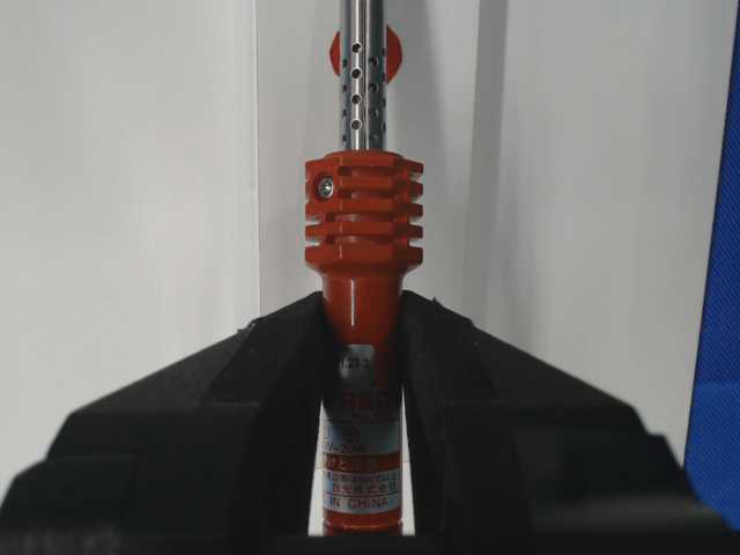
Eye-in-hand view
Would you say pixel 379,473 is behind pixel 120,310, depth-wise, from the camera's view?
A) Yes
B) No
B) No

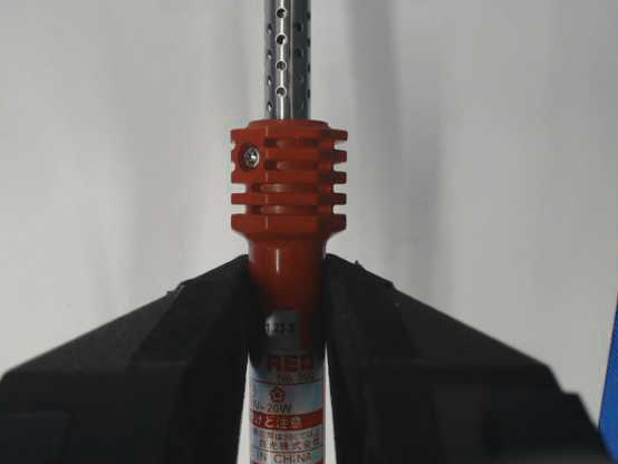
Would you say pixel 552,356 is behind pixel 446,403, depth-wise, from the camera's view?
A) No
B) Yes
B) Yes

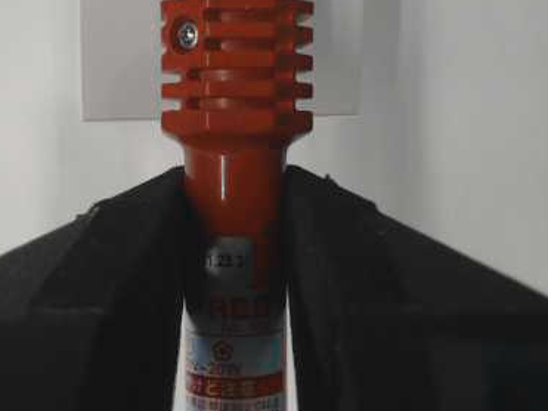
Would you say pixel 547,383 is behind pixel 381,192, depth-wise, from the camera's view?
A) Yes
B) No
B) No

